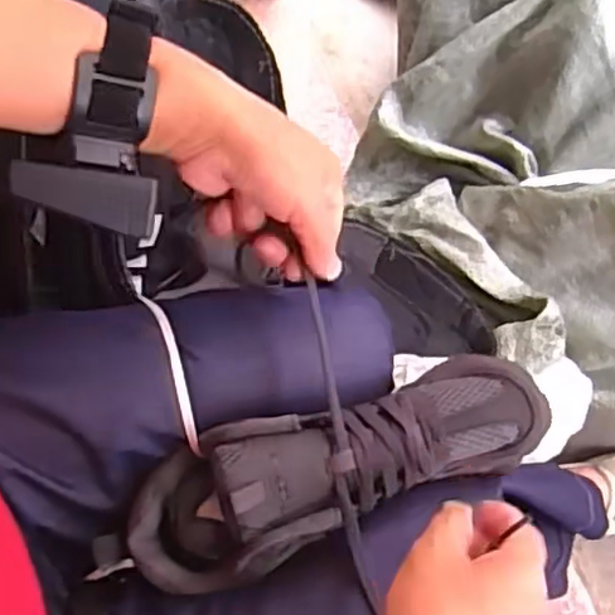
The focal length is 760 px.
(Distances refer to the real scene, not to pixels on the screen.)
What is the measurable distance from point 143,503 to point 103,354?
0.09 metres

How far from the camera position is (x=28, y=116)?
343mm

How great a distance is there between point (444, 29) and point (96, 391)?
0.62m

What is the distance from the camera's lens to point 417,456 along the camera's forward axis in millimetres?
424

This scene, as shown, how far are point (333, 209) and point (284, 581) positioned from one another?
0.21 m

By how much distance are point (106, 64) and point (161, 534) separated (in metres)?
0.26

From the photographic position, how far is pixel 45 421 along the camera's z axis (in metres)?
0.43

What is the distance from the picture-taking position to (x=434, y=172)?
3.065 ft

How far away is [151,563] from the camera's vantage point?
429 millimetres

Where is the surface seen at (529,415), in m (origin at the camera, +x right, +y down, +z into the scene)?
(0.129, 0.062, 0.440)

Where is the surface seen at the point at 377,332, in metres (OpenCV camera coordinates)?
(0.045, 0.016, 0.486)

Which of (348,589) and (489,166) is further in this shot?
(489,166)

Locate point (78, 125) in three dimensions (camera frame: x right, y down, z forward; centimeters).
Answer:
(-10.4, -8.3, 34.9)

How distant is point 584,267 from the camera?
2.556ft

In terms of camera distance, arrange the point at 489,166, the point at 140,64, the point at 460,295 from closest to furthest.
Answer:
the point at 140,64
the point at 460,295
the point at 489,166

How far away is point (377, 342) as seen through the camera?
1.588 feet

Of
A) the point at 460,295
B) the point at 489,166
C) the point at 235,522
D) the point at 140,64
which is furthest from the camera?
the point at 489,166

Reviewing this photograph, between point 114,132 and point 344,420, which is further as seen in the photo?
point 344,420

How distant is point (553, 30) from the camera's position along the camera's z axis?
795 millimetres

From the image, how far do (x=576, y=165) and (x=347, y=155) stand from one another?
28.6 cm

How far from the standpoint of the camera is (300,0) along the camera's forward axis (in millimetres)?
1125

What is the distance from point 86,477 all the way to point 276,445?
11.8 cm

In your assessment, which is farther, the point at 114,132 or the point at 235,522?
the point at 235,522
